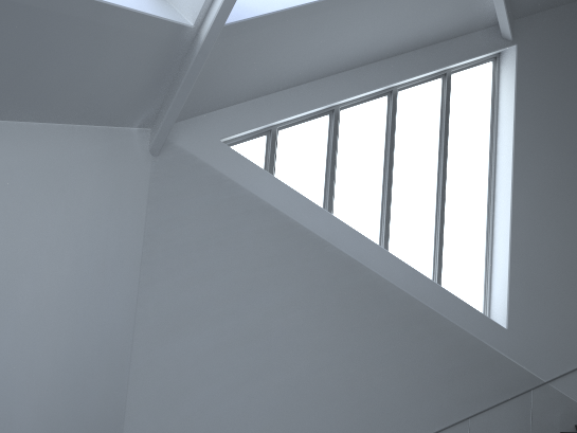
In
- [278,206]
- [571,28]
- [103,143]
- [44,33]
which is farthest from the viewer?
[571,28]

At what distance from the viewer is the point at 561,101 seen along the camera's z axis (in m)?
20.1

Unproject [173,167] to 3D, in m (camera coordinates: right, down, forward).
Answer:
(-1.91, -0.80, 15.45)

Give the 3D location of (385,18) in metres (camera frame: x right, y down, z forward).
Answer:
(1.69, -3.46, 16.85)

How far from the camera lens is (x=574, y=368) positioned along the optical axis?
19.1 metres

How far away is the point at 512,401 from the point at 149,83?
9.40 m

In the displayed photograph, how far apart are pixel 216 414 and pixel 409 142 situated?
6913mm

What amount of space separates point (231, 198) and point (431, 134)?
16.8 ft

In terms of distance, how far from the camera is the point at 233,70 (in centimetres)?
1537

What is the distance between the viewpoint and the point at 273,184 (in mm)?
16348

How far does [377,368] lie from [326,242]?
7.95 ft

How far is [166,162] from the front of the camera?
15407mm

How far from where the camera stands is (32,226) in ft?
39.3

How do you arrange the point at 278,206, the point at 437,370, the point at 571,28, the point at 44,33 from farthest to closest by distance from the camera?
the point at 571,28 → the point at 437,370 → the point at 278,206 → the point at 44,33

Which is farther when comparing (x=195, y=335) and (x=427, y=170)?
(x=427, y=170)

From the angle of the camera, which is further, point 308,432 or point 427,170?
point 427,170

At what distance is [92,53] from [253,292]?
535cm

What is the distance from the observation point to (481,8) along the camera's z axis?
18633 mm

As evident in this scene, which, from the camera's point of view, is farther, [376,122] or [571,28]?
[571,28]

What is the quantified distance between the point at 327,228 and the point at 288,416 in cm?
340

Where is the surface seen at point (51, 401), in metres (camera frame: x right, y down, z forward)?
(-3.19, 2.49, 12.35)

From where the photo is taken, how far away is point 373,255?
1714cm

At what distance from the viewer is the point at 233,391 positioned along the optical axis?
602 inches
